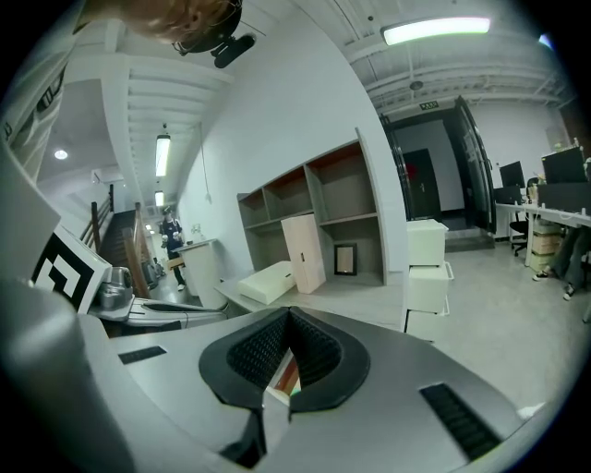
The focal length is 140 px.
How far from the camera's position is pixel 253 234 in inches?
41.27

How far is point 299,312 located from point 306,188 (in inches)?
28.45

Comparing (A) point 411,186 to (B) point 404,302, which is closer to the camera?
(B) point 404,302

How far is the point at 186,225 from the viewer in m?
2.779

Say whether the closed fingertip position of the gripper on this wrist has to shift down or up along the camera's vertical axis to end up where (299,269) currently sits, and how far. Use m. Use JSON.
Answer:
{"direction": "down", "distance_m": 0.081}

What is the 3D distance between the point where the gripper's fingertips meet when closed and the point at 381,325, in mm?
354

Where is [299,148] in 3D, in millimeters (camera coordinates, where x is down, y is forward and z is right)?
(-494, 702, 36)

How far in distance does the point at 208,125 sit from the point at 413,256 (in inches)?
101.65

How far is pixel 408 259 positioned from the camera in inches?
19.80

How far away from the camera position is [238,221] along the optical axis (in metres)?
1.240

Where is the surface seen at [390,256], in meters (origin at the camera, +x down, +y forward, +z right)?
(0.088, 0.546, 0.433)

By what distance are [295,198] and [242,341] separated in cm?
79.2

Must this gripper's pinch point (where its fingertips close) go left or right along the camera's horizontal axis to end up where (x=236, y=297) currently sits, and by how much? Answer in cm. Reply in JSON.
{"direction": "left", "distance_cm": 28.1}

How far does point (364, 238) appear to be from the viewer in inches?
24.06

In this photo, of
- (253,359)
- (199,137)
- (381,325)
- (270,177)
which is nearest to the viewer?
(253,359)

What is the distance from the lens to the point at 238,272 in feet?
4.855

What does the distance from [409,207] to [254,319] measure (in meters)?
3.334

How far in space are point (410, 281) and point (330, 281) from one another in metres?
0.585

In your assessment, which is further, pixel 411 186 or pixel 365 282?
pixel 411 186

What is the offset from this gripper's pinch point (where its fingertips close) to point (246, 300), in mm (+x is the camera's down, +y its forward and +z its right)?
(247, 494, -213)

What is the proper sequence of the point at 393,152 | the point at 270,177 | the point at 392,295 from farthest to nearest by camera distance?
the point at 393,152
the point at 270,177
the point at 392,295

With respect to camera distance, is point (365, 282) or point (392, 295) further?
point (365, 282)

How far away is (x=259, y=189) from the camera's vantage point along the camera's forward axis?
81.3 cm

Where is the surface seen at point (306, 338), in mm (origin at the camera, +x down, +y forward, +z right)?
(70, 83, 9)

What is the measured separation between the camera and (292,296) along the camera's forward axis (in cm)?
57.1

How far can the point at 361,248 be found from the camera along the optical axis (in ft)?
2.060

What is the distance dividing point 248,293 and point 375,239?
2.085 ft
